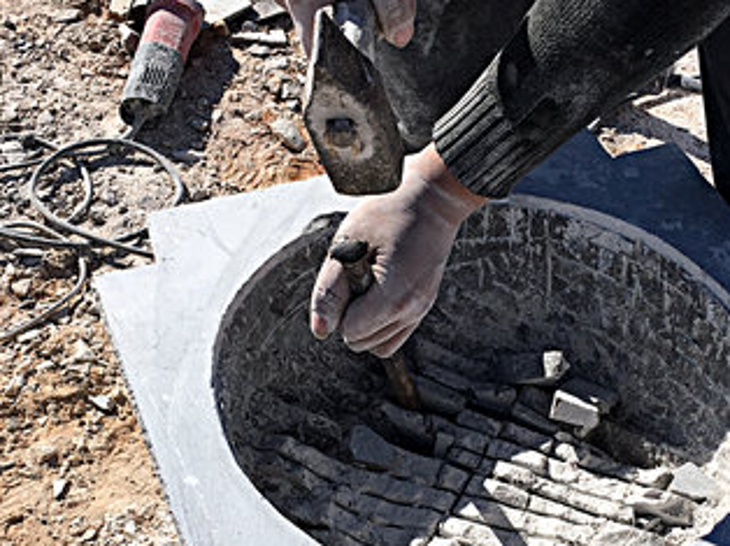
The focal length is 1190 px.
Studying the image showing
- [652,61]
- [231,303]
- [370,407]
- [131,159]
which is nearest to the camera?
[652,61]

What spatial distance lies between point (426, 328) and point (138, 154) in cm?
183

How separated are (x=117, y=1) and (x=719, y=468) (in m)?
3.45

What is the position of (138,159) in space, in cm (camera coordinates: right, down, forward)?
(-81, -40, 431)

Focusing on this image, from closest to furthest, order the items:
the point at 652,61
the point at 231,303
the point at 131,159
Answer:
the point at 652,61
the point at 231,303
the point at 131,159

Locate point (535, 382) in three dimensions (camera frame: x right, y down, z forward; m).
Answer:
(0.39, 0.25, 2.72)

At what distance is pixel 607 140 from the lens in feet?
14.3

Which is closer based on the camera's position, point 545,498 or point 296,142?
point 545,498

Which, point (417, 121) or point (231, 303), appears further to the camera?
point (417, 121)

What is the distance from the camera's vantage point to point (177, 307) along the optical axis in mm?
2319

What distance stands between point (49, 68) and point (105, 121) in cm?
40

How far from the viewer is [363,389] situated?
9.06 ft

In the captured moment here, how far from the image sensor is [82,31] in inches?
191

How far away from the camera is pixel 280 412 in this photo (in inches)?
102

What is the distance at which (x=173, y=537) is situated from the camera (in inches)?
124

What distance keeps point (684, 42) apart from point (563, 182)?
0.82 m

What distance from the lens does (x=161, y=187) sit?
420 centimetres

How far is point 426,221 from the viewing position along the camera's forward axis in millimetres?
2026

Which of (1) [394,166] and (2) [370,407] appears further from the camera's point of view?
(2) [370,407]

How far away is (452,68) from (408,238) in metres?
0.98

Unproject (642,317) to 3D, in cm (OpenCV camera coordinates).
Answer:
(59, 10, 255)

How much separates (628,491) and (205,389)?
3.12 ft

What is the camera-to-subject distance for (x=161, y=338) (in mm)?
2266
